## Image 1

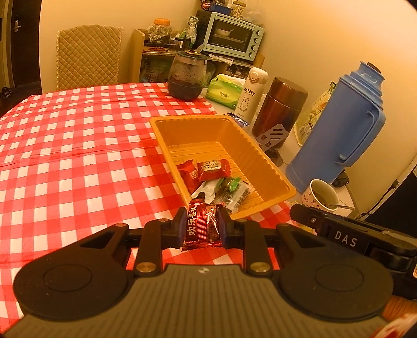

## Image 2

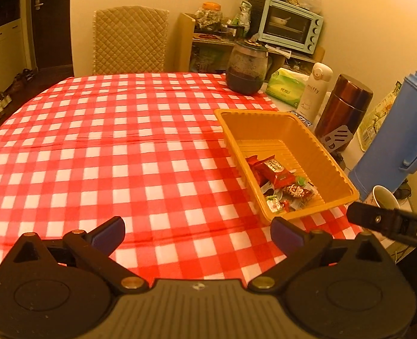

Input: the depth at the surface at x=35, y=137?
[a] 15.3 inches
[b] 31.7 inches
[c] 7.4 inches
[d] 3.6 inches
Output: [a] 15.3 inches
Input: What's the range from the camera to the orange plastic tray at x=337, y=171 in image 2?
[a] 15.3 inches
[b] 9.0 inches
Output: [a] 15.3 inches
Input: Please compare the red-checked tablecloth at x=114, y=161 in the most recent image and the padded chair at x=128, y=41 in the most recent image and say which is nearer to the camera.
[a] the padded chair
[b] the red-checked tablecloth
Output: [b] the red-checked tablecloth
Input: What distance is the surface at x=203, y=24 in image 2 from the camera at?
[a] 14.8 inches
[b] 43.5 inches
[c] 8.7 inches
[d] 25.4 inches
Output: [b] 43.5 inches
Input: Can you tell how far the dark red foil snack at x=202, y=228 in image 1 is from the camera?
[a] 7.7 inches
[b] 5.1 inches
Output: [b] 5.1 inches
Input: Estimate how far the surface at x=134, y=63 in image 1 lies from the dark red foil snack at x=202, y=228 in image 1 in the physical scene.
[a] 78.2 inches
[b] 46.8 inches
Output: [b] 46.8 inches
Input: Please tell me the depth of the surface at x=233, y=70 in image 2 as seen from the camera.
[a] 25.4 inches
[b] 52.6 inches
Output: [a] 25.4 inches
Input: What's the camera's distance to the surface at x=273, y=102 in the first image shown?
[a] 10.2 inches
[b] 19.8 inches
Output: [b] 19.8 inches
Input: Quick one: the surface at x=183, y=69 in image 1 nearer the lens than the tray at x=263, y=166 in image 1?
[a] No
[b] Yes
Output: [a] No
